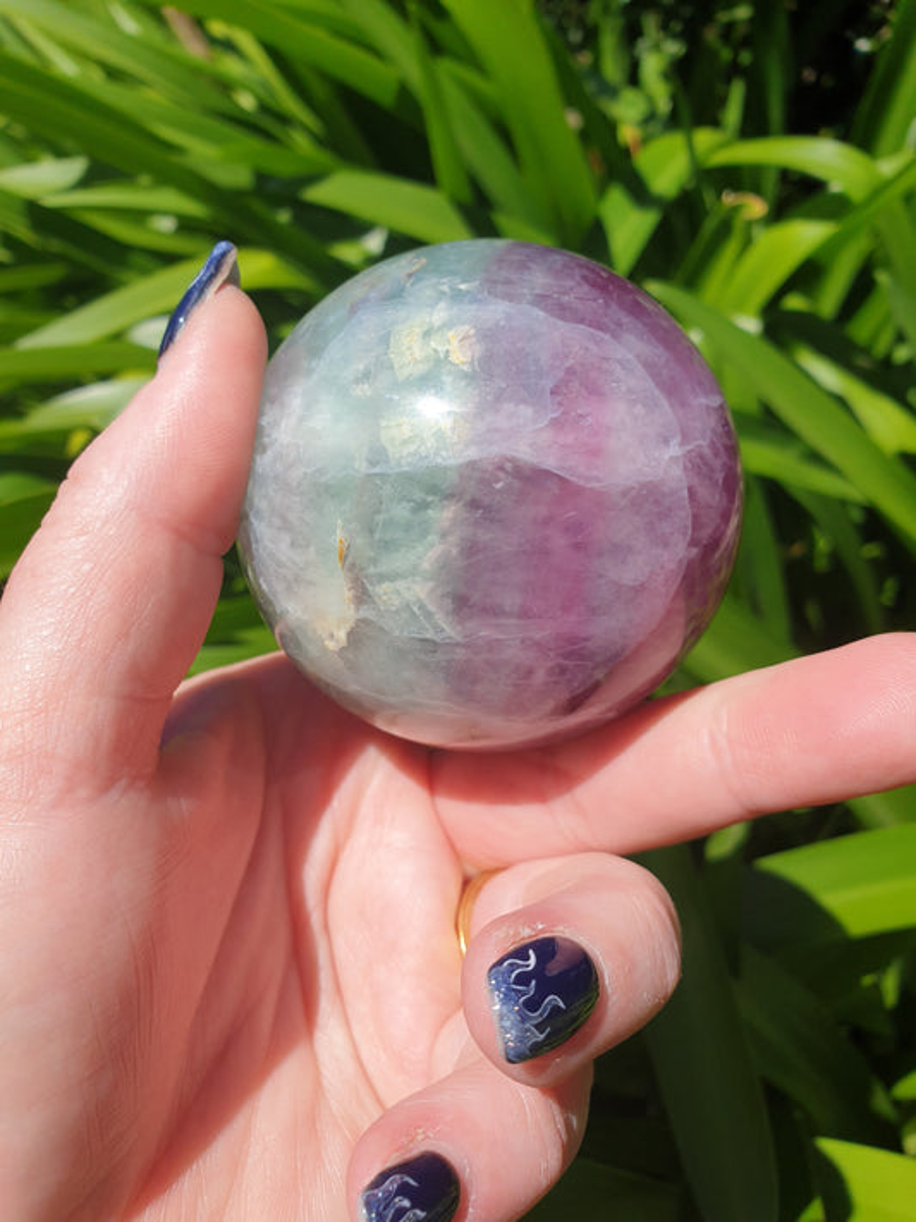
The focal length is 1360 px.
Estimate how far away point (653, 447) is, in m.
0.135
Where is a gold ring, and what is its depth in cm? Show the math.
Pixel: (470, 906)
Edges: (461, 953), (483, 870)
Span in the image = √((483 − 461)² + (953 − 870)²) = 86 px
Actual span ≈ 1.0 cm
Depth = focal length × actual span / span in the image = 1360 × 1.0 / 86 = 15.8 cm
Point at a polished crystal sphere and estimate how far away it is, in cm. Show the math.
Pixel: (490, 494)
Edges: (449, 745), (528, 246)
Span in the image = √((528 − 449)² + (745 − 246)²) = 505 px
Actual span ≈ 5.1 cm
Depth = focal length × actual span / span in the image = 1360 × 5.1 / 505 = 13.7 cm
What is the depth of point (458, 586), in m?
0.134
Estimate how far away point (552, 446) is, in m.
0.132
